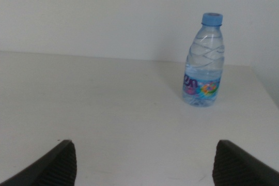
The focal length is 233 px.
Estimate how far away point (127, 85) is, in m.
0.511
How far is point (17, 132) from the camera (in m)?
0.375
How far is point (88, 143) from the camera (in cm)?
35.4
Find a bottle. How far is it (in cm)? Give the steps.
Pixel: (205, 65)
Opposite edges: (198, 105), (211, 12)
Size in the image = √((211 − 198)² + (105 − 12)²) = 94 px
Real size ≈ 16.3 cm
Distance = focal length × real size / size in the image = 233 × 16.3 / 94 = 40.4 cm
